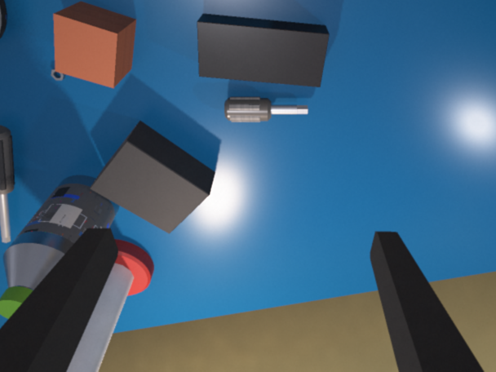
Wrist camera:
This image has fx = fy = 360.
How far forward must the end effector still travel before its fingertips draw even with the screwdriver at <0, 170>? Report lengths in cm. About 20.8 centimetres.
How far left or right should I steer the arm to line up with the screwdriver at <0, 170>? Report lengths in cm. Roughly 26.3 centimetres left for the screwdriver at <0, 170>.
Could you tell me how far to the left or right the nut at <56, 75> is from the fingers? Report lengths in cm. Just about 18.5 centimetres left.
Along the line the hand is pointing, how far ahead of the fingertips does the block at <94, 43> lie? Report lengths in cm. 18.6 centimetres ahead.
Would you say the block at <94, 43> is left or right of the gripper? The answer is left.
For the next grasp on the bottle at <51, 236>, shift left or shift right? Looks like left.
